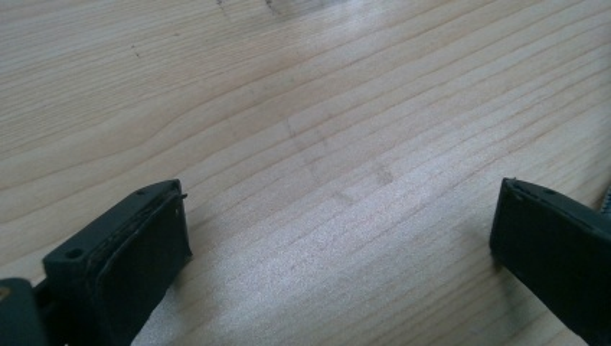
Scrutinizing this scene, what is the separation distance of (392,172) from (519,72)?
7.2 centimetres

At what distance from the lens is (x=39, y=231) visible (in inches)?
4.27

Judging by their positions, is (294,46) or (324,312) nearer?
(324,312)

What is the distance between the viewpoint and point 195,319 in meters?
0.10

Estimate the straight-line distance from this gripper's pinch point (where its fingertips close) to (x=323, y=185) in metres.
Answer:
0.004

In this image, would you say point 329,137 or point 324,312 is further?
point 329,137

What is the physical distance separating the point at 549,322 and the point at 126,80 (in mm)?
170

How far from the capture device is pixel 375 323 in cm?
9.6

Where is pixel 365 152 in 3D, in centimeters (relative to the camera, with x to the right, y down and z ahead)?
(2.2, -0.8, 11.7)

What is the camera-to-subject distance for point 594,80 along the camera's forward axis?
12.8 cm

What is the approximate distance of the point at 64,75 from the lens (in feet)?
0.44

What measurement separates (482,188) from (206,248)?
0.10 m

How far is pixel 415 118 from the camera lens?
122mm

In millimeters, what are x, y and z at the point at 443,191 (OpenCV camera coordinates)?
(50, 6, 113)

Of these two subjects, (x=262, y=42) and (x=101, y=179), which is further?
(x=262, y=42)

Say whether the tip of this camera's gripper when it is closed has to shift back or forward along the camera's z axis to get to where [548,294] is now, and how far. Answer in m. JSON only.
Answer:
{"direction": "back", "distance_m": 0.040}

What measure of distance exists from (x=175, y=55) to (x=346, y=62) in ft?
0.25

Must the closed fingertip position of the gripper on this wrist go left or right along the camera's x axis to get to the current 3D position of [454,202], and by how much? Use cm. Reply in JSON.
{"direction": "right", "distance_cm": 4.3}

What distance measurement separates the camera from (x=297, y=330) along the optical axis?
9.6cm

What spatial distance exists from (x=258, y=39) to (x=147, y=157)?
7.0cm

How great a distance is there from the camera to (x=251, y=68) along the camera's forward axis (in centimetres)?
13.3

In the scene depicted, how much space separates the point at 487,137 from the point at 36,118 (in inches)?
7.01

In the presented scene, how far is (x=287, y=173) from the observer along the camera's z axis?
114 millimetres

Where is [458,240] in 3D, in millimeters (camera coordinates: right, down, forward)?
(52, 23, 105)

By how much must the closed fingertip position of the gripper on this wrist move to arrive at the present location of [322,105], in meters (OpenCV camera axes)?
(-0.003, -0.034, 0.011)
